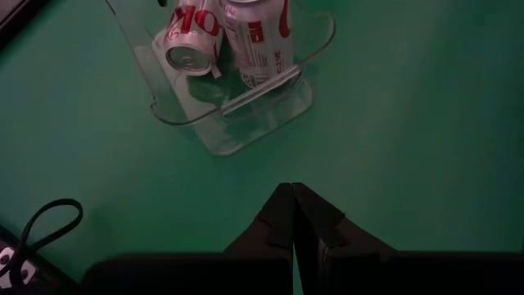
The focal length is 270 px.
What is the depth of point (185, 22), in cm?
29.3
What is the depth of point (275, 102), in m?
0.33
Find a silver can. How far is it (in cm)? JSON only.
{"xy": [257, 19], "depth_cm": 22.0}
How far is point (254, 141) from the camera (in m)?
0.31
